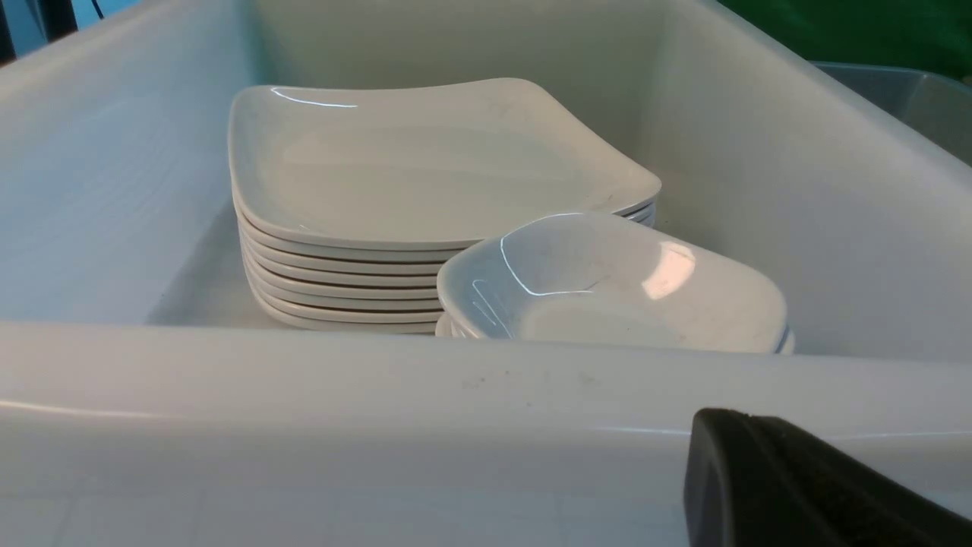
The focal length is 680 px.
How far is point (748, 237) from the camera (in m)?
0.403
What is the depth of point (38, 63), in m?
0.300
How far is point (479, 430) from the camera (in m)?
0.139
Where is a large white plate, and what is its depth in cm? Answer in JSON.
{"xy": [355, 305], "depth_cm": 35.0}
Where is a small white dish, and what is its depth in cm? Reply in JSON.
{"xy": [585, 278], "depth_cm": 31.8}
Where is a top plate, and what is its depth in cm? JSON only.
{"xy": [396, 169], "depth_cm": 44.8}
